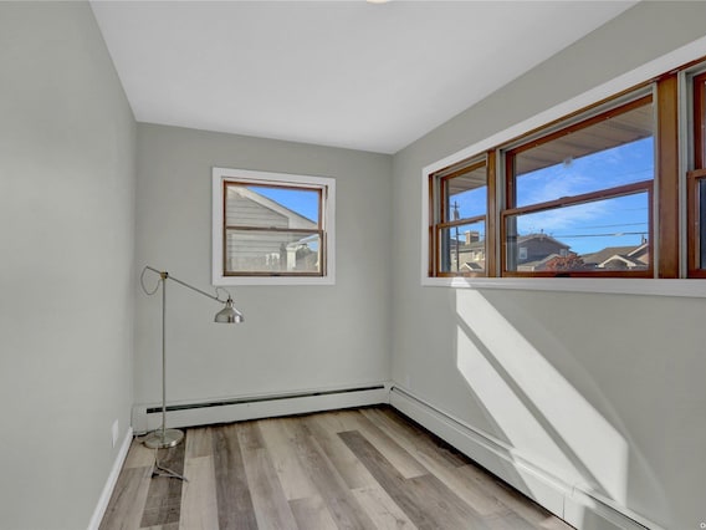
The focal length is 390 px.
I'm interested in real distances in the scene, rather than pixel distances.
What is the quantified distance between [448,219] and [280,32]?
204cm

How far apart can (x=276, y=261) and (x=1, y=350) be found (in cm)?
279

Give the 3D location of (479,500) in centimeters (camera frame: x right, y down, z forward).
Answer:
(75, 141, 237)

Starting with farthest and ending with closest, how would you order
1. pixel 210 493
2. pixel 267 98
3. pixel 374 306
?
1. pixel 374 306
2. pixel 267 98
3. pixel 210 493

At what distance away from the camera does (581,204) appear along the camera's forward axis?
225cm

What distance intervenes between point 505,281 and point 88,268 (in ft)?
7.97

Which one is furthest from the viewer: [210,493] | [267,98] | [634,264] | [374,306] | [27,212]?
[374,306]

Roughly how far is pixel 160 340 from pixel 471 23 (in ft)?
10.7

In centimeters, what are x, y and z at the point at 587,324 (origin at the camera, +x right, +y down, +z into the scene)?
(124, 31, 211)

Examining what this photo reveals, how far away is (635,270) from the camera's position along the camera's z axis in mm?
1943

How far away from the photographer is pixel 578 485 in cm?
211

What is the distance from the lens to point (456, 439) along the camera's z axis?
9.93 feet

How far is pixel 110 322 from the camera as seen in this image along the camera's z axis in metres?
2.37

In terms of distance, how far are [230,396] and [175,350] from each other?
2.11 ft

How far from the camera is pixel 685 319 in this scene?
1.70m

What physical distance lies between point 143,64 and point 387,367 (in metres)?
3.35

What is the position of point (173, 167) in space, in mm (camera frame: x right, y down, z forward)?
(-1580, -858, 3434)

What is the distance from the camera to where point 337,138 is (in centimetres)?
375

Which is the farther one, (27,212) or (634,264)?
(634,264)

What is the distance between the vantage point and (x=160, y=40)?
220 cm

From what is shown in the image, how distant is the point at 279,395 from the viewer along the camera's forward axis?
373 centimetres

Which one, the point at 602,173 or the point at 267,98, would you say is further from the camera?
the point at 267,98
